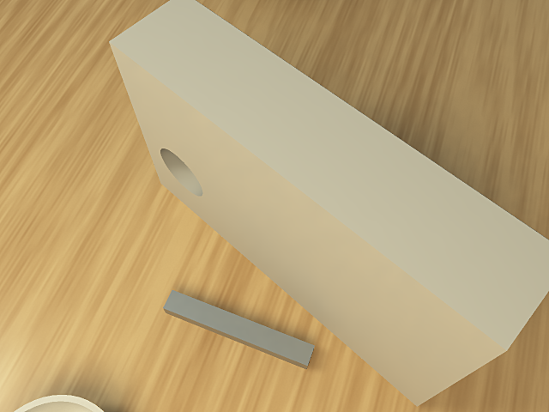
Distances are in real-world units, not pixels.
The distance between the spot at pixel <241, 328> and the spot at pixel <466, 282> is 14 cm.
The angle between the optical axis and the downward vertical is 29°.
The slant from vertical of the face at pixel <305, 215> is 0°.
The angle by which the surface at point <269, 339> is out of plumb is 90°.
